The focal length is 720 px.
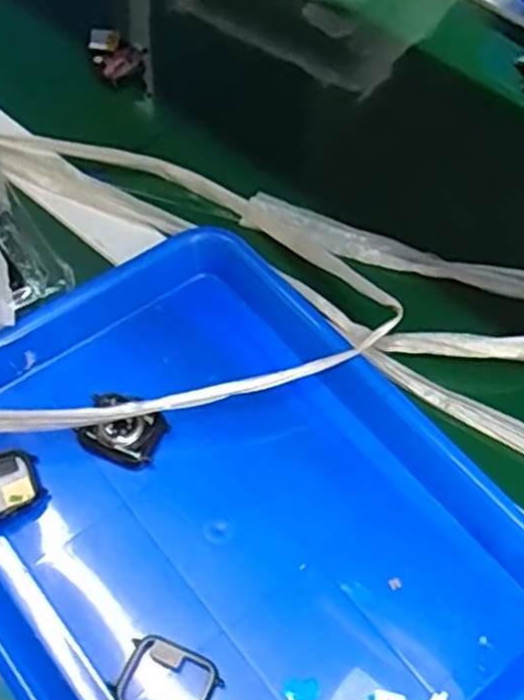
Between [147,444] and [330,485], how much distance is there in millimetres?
105

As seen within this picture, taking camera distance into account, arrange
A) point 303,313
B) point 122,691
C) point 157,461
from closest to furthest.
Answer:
1. point 122,691
2. point 157,461
3. point 303,313

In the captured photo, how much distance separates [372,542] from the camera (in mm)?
376

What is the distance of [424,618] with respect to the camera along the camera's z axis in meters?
0.356

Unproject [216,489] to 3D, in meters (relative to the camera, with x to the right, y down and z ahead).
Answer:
(-0.025, 0.077, 0.390)

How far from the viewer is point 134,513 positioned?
1.252ft

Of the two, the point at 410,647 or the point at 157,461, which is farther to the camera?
the point at 157,461

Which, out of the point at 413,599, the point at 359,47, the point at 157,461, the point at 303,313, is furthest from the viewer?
the point at 359,47

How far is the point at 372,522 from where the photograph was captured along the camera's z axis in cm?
38.1

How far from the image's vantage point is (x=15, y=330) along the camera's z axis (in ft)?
1.366

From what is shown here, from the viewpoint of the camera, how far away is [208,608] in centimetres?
35.1

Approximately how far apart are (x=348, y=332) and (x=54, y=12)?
0.754 m

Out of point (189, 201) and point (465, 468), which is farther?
point (189, 201)

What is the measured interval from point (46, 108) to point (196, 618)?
2.988ft

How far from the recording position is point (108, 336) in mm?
448

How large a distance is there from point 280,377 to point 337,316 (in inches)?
3.48

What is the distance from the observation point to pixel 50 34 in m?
1.011

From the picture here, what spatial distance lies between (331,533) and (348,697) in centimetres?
8.5

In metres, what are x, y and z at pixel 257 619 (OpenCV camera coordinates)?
(-0.002, 0.137, 0.349)

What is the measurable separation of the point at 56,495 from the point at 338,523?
0.155m

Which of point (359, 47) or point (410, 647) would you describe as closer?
point (410, 647)

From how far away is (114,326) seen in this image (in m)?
0.449

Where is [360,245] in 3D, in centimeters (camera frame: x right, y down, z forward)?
(6.7, -6.9, 50.3)
